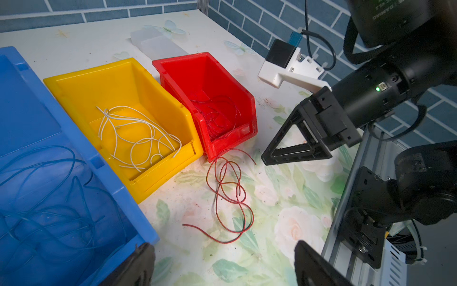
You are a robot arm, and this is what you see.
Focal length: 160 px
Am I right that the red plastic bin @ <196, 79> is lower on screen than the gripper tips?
no
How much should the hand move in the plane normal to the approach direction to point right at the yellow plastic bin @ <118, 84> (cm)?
16.8 cm left / 6.5 cm up
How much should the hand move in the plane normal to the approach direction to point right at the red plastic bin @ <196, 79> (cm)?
5.7 cm left / 6.6 cm up
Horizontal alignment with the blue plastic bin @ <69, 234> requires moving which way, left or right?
left
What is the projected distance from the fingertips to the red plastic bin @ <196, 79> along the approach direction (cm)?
30.1 cm
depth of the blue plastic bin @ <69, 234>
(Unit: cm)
18.7 cm
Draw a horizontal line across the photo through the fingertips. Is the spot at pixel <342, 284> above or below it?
below
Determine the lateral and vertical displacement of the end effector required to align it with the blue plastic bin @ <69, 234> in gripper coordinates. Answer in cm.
18.1 cm left / 7.6 cm down
